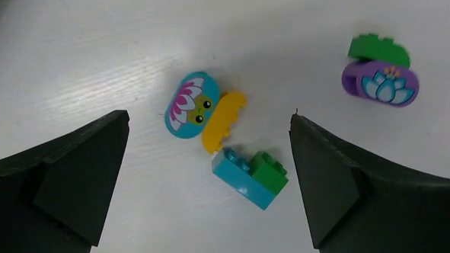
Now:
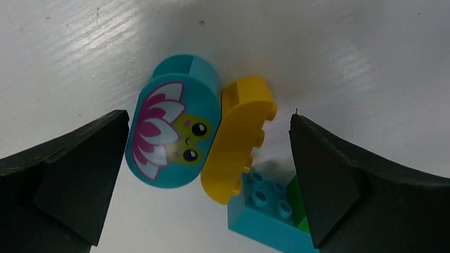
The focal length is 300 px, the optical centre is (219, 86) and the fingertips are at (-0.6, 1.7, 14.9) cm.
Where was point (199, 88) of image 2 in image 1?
[211, 82]
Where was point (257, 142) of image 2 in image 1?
[234, 119]
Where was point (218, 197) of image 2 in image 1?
[208, 148]
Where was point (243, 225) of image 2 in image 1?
[220, 170]
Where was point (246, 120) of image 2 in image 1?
[230, 104]
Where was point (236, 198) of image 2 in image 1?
[218, 152]
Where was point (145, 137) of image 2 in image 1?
[178, 104]
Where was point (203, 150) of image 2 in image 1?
[206, 117]
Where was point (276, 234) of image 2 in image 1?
[239, 179]
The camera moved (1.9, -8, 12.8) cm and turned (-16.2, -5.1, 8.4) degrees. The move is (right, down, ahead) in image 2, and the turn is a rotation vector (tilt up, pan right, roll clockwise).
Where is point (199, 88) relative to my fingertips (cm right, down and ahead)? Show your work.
Same point in image 1: (211, 82)
Lens distortion: small
With the camera's turn undone = (211, 82) rotated by (16.2, 5.1, -8.4) degrees = (231, -6)
Parallax in y = -6 - 88 = -94 px
Pixels from centre = -6 - 86 = -92 px
Depth = (focal length * move down - pixels from centre * move ahead) / parallax = (300 * (-8) - (-92) * 12.8) / (-94) = (-2400 - (-1177.6)) / (-94) = -1222.4 / (-94) = 13.0 cm
Right of the camera = (x - centre x) * depth / focal length = (199 - 219) * 13.0 / 300 = -0.9 cm
Down from the camera = (y - centre y) * depth / focal length = (88 - 86) * 13.0 / 300 = 0.1 cm
From the fingertips = (right, down, depth) - fingertips = (-0.9, 0.1, 13.0) - (-0.6, 1.7, 14.9) = (-0.3, -1.6, -1.9) cm
Between the fingers? no
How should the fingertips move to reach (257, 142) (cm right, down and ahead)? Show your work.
Same point in image 1: (234, 119)
Lens distortion: small
With the camera's turn undone = (234, 119) rotated by (16.2, 5.1, -8.4) degrees = (260, 29)
Parallax in y = 29 - 142 = -113 px
Pixels from centre = 29 - 86 = -57 px
Depth = (focal length * move down - pixels from centre * move ahead) / parallax = (300 * (-8) - (-57) * 12.8) / (-113) = (-2400 - (-729.6)) / (-113) = -1670.4 / (-113) = 14.8 cm
Right of the camera = (x - centre x) * depth / focal length = (257 - 219) * 14.8 / 300 = 1.9 cm
Down from the camera = (y - centre y) * depth / focal length = (142 - 86) * 14.8 / 300 = 2.8 cm
From the fingertips = (right, down, depth) - fingertips = (1.9, 2.8, 14.8) - (-0.6, 1.7, 14.9) = (2.5, 1.1, -0.1) cm
Between the fingers? maybe
